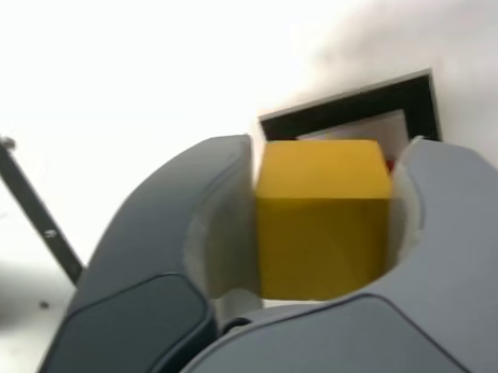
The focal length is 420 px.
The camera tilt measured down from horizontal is 60 deg.
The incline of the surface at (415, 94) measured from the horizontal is 0 deg.
